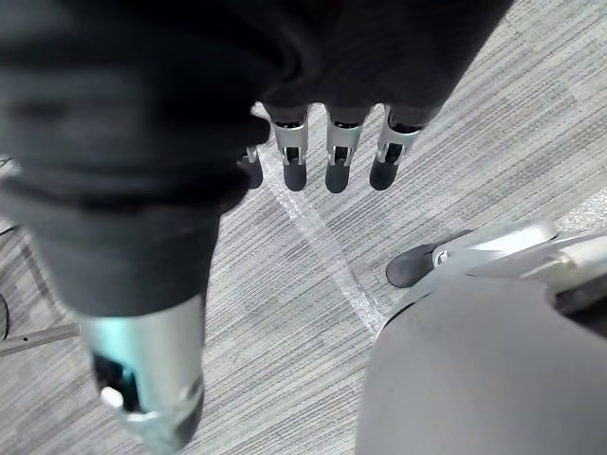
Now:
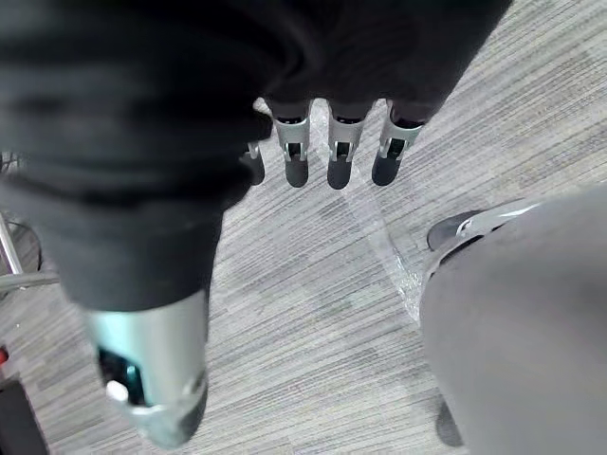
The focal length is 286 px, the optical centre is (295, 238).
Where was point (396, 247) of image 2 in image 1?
[360, 284]
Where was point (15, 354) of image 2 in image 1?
out of view
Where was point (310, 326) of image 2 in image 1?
[286, 369]
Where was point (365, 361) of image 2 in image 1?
[343, 400]
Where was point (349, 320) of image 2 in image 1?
[323, 359]
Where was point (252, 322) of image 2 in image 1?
[228, 370]
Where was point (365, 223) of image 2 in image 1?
[329, 262]
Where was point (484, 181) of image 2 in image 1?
[430, 217]
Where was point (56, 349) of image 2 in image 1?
[28, 416]
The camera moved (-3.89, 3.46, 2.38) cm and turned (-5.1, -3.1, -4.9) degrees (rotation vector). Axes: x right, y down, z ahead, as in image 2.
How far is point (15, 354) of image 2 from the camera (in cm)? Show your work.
Match in image 1: out of view, so can't triangulate
Estimated depth ≈ 91.2 cm
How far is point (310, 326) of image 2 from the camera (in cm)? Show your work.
Match in image 1: (286, 369)
Lens distortion: small
Corrected for the turn = (286, 369) rotated by (5.1, 3.1, 4.9) degrees = (292, 339)
Shift in x = 292 − 310 = -18 px
Pixels from centre = 292 − 295 = -3 px
Depth = (focal length × move right − pixels from centre × move ahead) ÷ shift = (286 × (-3.89) − (-3) × 2.38) ÷ (-18) = (-1112.54 − (-7.14)) ÷ (-18) = -1105.4 ÷ (-18) = 61.4 cm
